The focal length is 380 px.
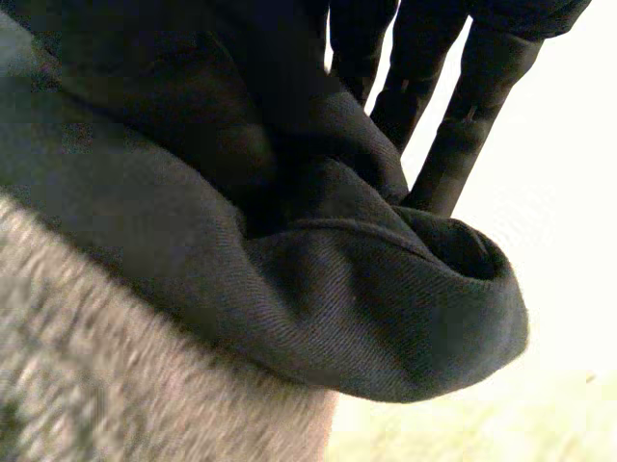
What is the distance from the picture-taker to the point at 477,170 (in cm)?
54.9

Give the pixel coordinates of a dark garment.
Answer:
[366, 308]

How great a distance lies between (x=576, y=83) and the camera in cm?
52.9

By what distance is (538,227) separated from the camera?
1.837ft

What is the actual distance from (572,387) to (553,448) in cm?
10.9

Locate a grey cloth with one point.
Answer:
[117, 386]

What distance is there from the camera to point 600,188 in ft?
1.803

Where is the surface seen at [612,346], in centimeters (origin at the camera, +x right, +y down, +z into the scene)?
(47.7, 18.4, 58.4)

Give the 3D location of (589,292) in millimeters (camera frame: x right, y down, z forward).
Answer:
(433, 98, 573)

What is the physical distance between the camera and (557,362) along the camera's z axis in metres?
0.591

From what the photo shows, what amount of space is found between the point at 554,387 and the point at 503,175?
1.148 feet

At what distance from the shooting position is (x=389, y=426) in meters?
0.614

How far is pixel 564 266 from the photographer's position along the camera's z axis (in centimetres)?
56.8

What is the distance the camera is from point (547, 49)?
1.718 ft

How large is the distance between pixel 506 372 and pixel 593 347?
138mm

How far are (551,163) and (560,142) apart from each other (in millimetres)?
30
